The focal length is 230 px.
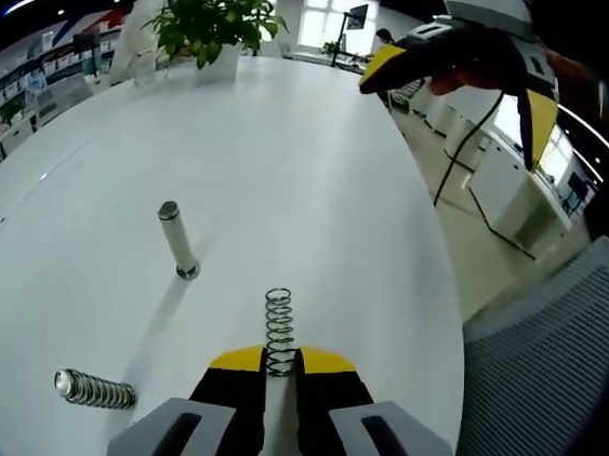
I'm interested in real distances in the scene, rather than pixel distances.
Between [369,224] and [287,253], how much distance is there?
0.087m

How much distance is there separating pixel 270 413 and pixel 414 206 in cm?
24.8

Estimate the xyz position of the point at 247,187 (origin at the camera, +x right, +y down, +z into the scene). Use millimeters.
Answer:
(-55, -40, 213)

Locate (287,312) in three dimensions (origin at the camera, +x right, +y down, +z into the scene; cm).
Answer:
(-1.0, 5.3, 13.6)

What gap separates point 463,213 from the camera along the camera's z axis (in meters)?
1.880

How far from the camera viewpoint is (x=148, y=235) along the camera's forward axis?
153 millimetres

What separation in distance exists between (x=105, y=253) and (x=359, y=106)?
62.2cm

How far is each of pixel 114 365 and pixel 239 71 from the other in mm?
962

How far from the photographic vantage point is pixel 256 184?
21.9 centimetres

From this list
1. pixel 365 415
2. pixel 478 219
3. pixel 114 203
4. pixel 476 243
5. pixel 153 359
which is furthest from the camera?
pixel 478 219

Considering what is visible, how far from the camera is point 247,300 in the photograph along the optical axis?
0.136 metres

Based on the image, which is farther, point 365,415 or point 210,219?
point 210,219

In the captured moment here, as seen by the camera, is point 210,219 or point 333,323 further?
point 210,219

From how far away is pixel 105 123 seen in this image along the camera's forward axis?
12.17 inches

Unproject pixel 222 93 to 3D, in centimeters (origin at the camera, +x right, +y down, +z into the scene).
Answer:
(-18.7, -32.6, 45.2)

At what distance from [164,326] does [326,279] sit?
11.3 cm

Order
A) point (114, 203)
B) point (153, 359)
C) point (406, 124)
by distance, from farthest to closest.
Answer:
1. point (406, 124)
2. point (114, 203)
3. point (153, 359)

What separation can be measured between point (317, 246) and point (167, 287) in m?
0.115

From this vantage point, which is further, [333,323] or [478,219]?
[478,219]

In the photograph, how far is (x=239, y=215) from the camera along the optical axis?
0.610 feet

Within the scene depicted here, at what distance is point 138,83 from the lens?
1.728 ft

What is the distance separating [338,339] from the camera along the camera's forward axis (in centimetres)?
12.9

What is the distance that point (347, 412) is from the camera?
0.052 metres
